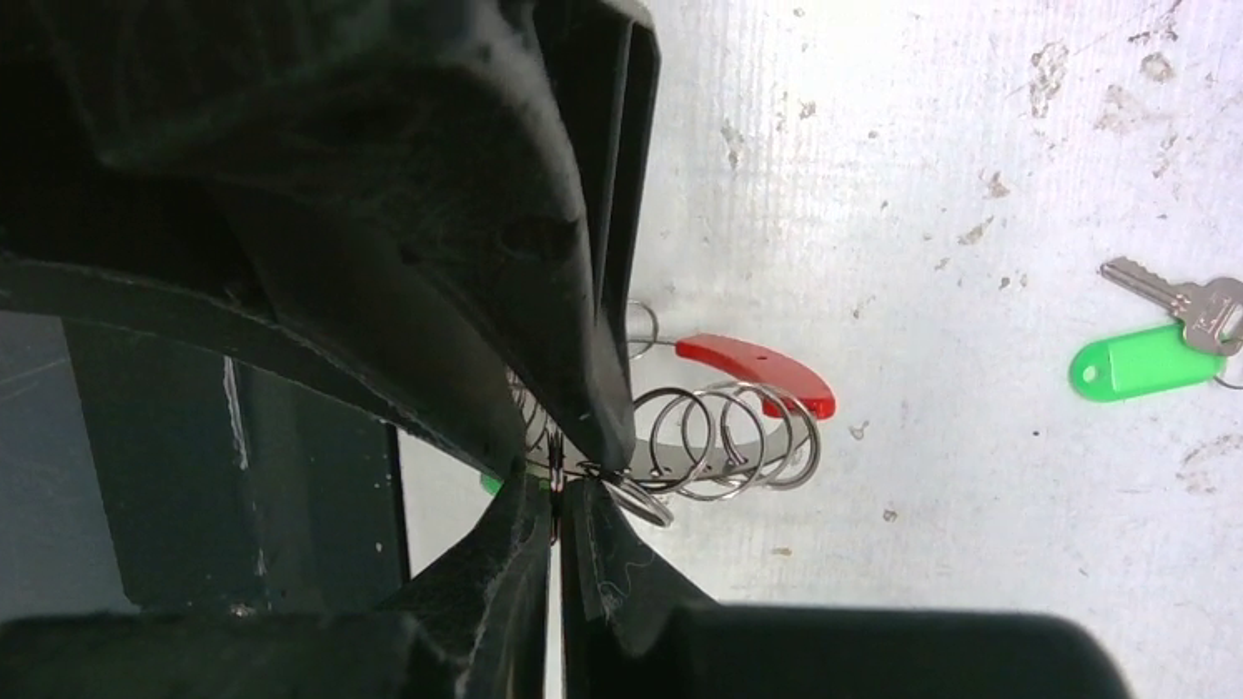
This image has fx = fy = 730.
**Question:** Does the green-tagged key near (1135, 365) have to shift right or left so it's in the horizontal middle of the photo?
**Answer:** Left.

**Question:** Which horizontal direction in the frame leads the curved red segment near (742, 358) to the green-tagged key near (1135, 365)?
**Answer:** Right.

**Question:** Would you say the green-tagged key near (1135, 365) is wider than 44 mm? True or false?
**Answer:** False.

